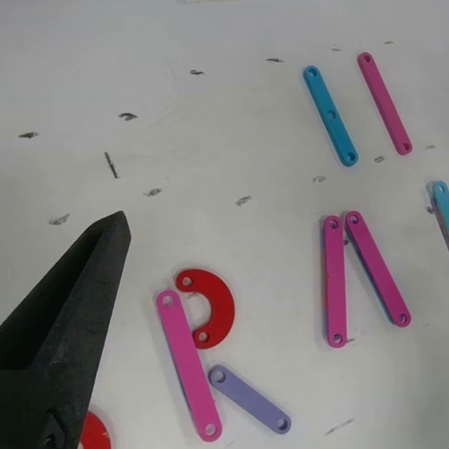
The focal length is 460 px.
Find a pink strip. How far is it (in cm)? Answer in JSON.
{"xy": [172, 315], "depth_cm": 38.6}
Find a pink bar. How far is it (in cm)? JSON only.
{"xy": [333, 233], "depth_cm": 46.1}
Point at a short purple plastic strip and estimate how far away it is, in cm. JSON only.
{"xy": [226, 381], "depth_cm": 39.6}
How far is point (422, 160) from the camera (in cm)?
53.8
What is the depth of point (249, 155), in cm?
45.9
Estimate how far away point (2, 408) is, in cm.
6.8
